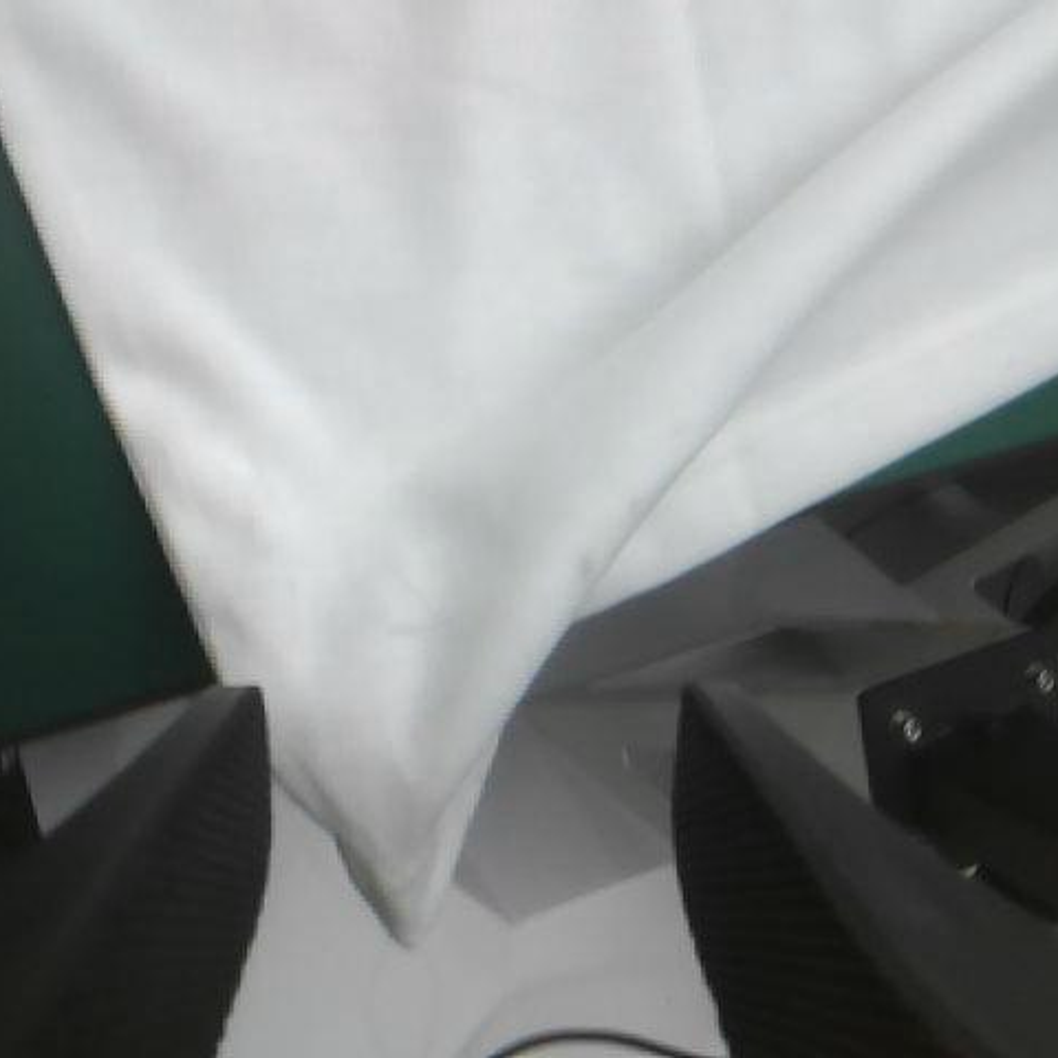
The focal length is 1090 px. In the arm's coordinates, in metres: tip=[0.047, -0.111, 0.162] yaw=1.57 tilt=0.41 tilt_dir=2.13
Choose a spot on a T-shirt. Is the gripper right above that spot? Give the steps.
T-shirt: at (439, 441)
Going straight down, the gripper lands at: (320, 587)
Gap right in the picture ≈ 0.026 m
Gap up in the picture ≈ 0.024 m
Picture right, in the arm's axes = (cos(yaw), sin(yaw)) = (cos(1.57), sin(1.57)) = (0.001, 1.000)
Picture up, in the arm's axes = (-sin(yaw), cos(yaw)) = (-1.000, 0.001)
Move = gap right × picture right + gap up × picture up = 0.026 × (0.001, 1.000) + 0.024 × (-1.000, 0.001) = (-0.024, 0.026) m
New position = tip + move = (0.047, -0.111) + (-0.024, 0.026) = (0.023, -0.085) m
Distance to move = √((-0.024)² + 0.026²) = 0.035 m
Lined up (within 0.02 m)? 0.035 ≥ 0.02, so no
